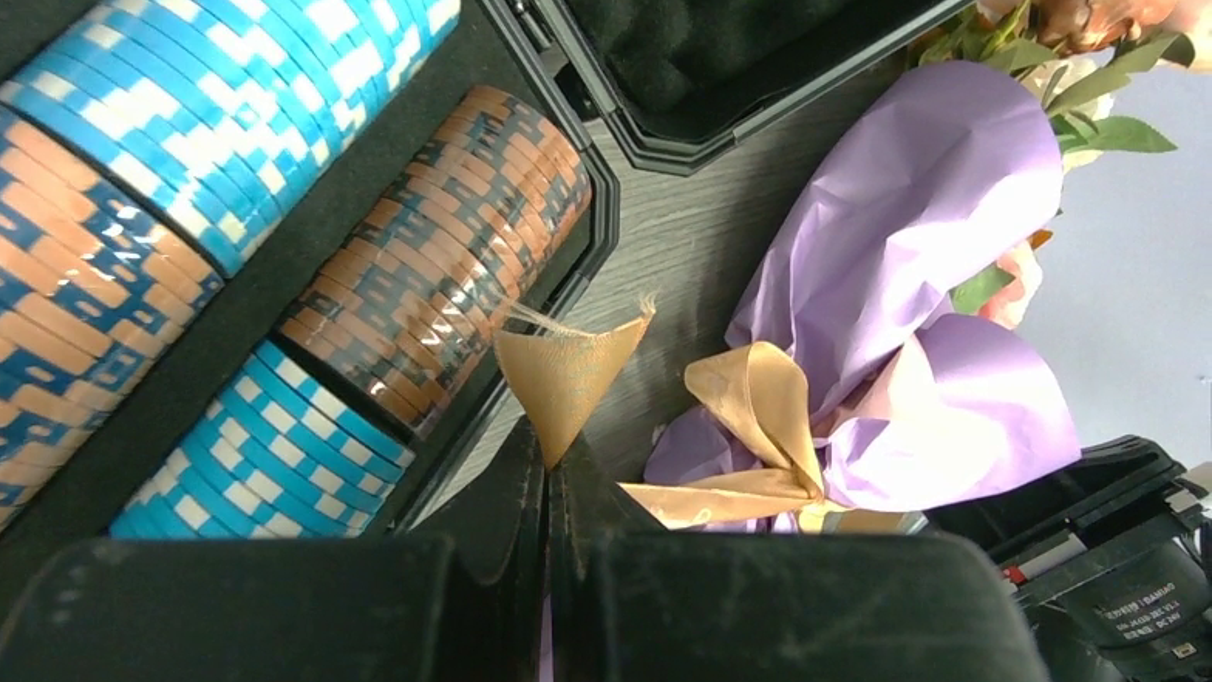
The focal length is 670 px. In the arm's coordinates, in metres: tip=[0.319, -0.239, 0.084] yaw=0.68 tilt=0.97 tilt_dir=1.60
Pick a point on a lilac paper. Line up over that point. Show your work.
Lilac paper: pixel (931, 190)
Where the gripper would land: (495, 415)
Offset right in the image ~ 0.202 m
Offset up in the image ~ 0.063 m
Image right, in the arm's axes = (cos(yaw), sin(yaw)) = (cos(0.68), sin(0.68)) = (0.778, 0.629)
Image up, in the arm's axes = (-sin(yaw), cos(yaw)) = (-0.629, 0.778)
Move = offset right * image right + offset up * image up = 0.202 * (0.778, 0.629) + 0.063 * (-0.629, 0.778) = (0.118, 0.176) m
New position = tip + move = (0.319, -0.239) + (0.118, 0.176) = (0.437, -0.063) m
Length of the move = sqrt(0.118**2 + 0.176**2) = 0.212 m
Lined up before moving (within 0.02 m)? 0.212 >= 0.02, so no
